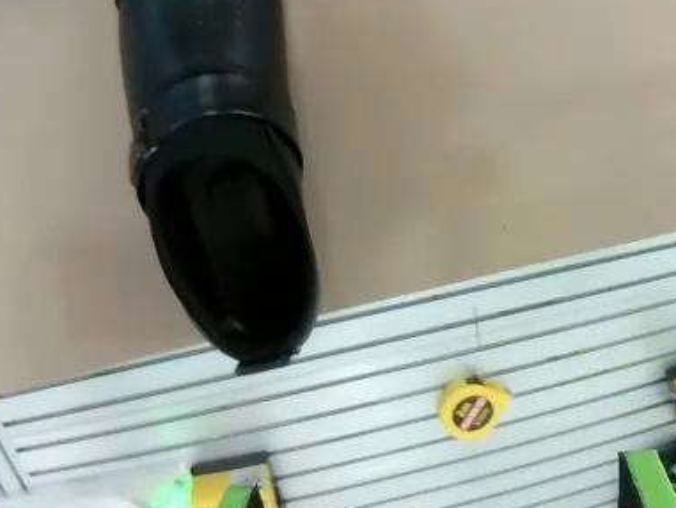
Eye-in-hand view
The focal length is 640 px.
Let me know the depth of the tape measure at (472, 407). About 0.568m
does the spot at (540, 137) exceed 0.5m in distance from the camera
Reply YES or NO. NO
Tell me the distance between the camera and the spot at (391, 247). About 0.382m
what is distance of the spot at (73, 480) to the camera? About 0.588m
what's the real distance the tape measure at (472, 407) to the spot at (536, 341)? About 0.086m
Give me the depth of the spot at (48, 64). About 0.329m
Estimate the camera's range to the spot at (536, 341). About 0.573m
